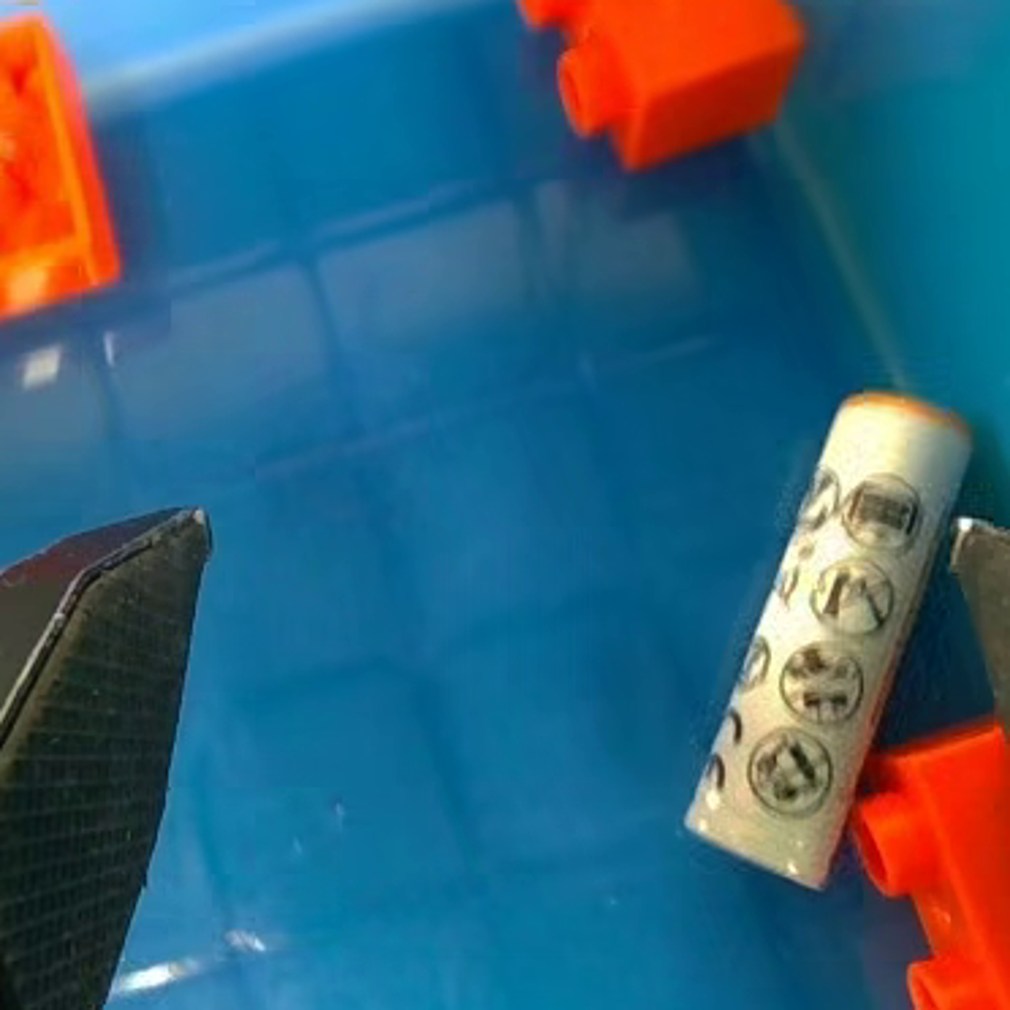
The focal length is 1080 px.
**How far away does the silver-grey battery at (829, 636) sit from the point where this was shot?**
11.5 centimeters.

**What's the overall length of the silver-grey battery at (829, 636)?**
5.3 centimeters.

